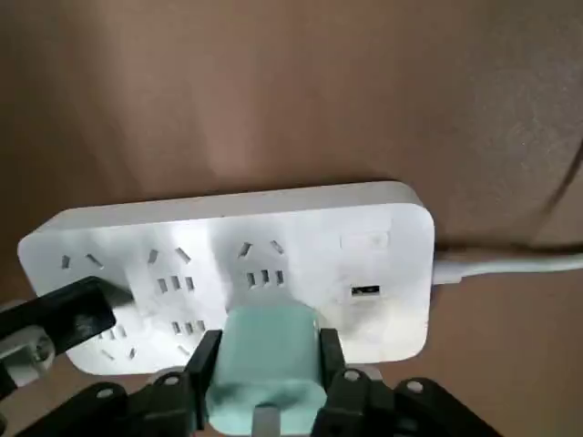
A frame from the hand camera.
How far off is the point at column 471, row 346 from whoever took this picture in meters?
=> 0.210
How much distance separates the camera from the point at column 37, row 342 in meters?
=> 0.132
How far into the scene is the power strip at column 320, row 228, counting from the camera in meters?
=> 0.146
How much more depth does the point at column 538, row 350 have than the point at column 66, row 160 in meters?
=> 0.048
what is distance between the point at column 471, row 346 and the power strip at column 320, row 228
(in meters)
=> 0.136
